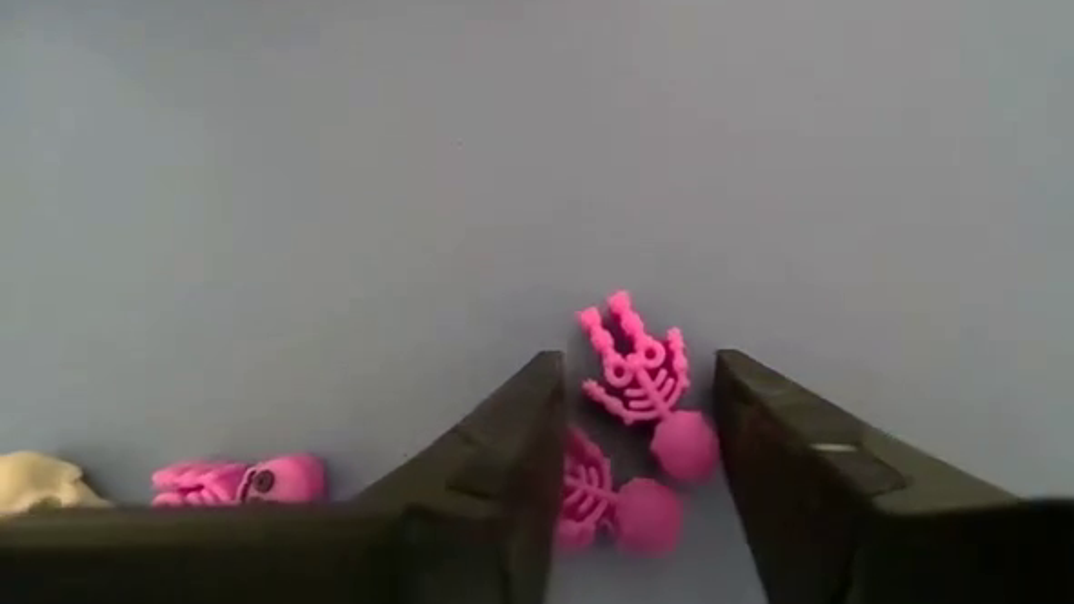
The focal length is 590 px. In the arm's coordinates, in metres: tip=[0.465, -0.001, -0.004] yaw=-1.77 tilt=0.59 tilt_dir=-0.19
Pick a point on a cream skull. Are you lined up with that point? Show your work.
Cream skull: pixel (42, 483)
Spot straight below the gripper: (634, 387)
Gap right in the picture ≈ -0.101 m
Gap up in the picture ≈ -0.017 m
Picture right, in the arm's axes = (cos(yaw), sin(yaw)) = (cos(-1.77), sin(-1.77)) = (-0.198, -0.980)
Picture up, in the arm's axes = (-sin(yaw), cos(yaw)) = (0.980, -0.198)
Move = gap right × picture right + gap up × picture up = -0.101 × (-0.198, -0.980) + (-0.017) × (0.980, -0.198) = (0.003, 0.102) m
Goal = tip + move = (0.465, -0.001) + (0.003, 0.102) = (0.468, 0.101) m
Distance to move = √(0.003² + 0.102²) = 0.102 m
Lined up (within 0.02 m)? 0.102 ≥ 0.02, so no
